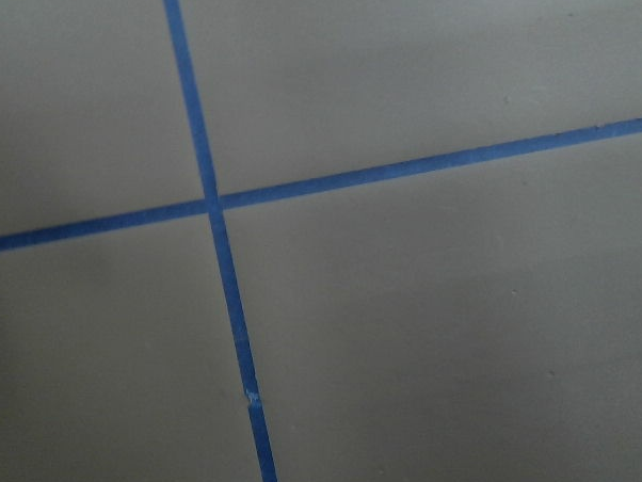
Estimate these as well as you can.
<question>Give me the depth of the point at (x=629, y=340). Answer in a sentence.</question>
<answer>Seen from the camera, the point at (x=629, y=340) lies at a depth of 352 millimetres.</answer>
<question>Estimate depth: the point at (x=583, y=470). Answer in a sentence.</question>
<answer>The distance from the camera to the point at (x=583, y=470) is 355 millimetres.</answer>
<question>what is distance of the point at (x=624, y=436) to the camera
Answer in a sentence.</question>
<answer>The range from the camera to the point at (x=624, y=436) is 356 millimetres.</answer>
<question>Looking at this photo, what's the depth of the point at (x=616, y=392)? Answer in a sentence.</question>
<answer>The estimated depth of the point at (x=616, y=392) from the camera is 354 millimetres.</answer>
